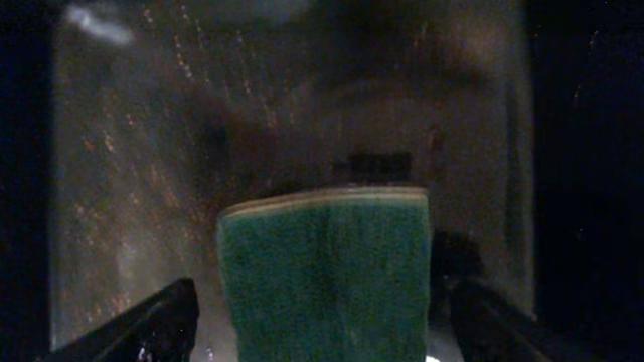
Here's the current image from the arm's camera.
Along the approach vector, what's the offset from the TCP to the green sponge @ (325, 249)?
0.6 centimetres
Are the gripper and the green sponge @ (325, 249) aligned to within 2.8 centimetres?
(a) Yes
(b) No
a
